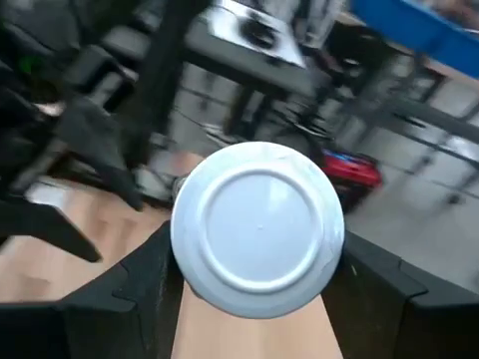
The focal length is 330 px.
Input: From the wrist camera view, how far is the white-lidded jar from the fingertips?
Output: approx. 2.9 cm
